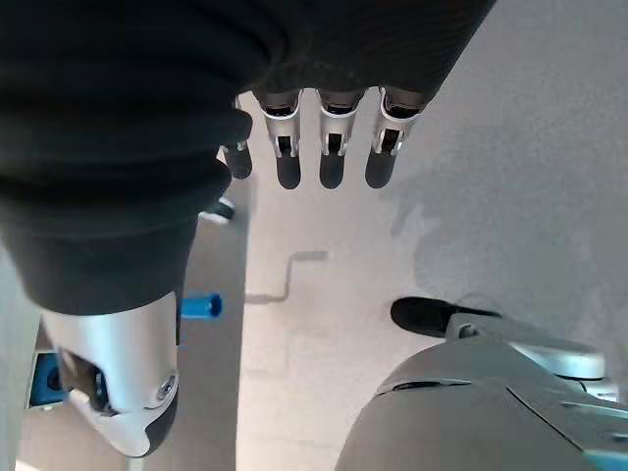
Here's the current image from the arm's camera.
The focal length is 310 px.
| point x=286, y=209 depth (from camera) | 702 mm. |
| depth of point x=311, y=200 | 688 mm. |
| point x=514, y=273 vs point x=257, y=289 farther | Point x=257, y=289. |
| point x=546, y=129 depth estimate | 578 mm. |
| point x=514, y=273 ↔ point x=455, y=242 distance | 111 mm. |
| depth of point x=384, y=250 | 636 mm. |
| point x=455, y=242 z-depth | 597 mm. |
